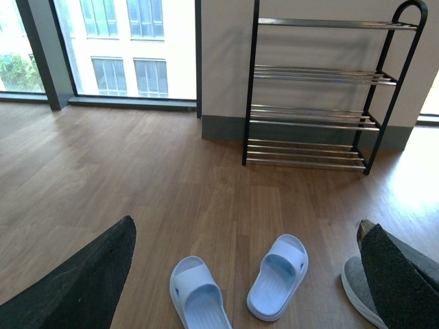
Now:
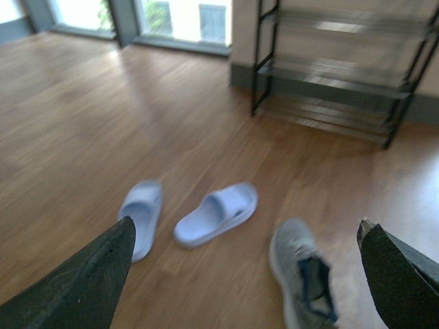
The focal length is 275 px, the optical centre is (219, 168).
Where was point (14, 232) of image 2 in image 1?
out of view
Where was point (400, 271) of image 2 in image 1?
on the gripper
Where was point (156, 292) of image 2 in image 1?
out of view
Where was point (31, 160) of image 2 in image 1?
out of view
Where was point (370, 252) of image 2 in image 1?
on the gripper
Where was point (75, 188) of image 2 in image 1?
out of view
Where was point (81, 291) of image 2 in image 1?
on the gripper
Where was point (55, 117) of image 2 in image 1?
out of view
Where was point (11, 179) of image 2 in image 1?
out of view
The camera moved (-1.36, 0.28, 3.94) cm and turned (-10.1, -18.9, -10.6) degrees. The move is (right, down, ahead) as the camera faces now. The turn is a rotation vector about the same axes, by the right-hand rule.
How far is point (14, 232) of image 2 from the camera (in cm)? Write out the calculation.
Match in image 1: out of view, so can't triangulate
Depth ≈ 69.1 cm
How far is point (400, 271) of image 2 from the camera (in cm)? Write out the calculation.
Match in image 1: it moves with the camera, so can't triangulate
Depth ≈ 7.7 cm
